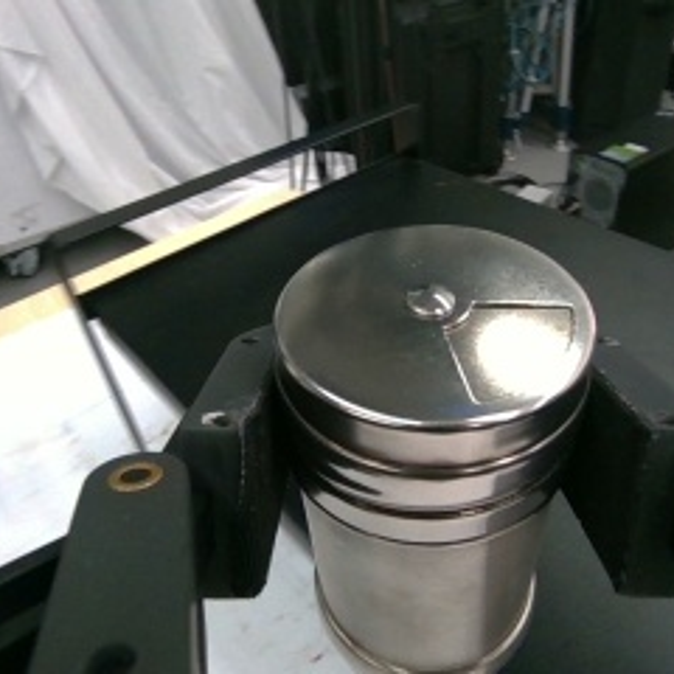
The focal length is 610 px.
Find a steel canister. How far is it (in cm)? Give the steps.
Location: (433, 318)
Edges: (296, 447), (563, 447)
Size in pixels = 563 - 296 = 267 px
Physical size ~ 3.3 cm
Depth = focal length * physical size / size in pixels = 610 * 3.3 / 267 = 7.5 cm
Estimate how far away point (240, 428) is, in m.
0.071
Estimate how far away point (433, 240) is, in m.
0.093
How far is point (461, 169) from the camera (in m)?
2.113
